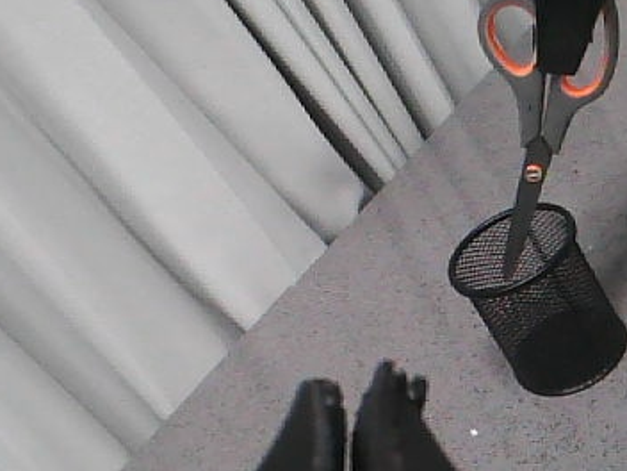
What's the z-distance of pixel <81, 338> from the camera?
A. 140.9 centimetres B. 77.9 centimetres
B
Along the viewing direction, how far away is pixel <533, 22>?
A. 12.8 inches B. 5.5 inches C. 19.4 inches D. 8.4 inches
C
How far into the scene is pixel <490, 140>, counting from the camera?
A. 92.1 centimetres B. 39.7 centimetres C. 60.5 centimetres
A
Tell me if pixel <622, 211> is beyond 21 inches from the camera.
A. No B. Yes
B
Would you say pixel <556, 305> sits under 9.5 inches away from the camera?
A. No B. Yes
A
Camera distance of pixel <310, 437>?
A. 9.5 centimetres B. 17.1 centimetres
A
